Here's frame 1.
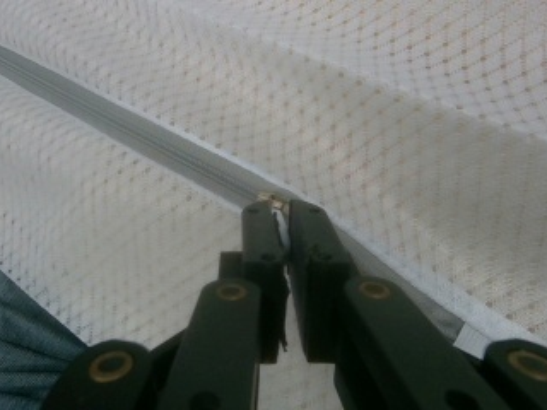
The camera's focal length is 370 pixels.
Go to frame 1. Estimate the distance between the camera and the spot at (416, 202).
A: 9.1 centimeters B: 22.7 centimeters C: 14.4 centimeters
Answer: C
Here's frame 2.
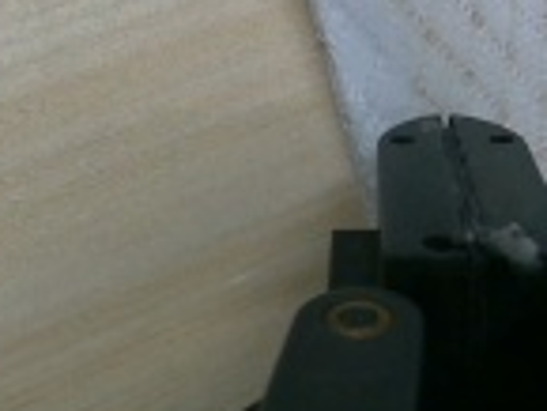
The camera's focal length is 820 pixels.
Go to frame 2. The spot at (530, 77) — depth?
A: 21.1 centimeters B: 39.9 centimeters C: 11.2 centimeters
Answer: C
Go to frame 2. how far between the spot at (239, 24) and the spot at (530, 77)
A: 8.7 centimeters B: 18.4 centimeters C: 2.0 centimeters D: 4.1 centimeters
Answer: D
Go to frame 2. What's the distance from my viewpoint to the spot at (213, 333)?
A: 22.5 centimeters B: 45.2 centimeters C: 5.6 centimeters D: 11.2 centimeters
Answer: D
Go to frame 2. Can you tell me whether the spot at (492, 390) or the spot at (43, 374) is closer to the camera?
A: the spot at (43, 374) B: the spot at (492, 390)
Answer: B
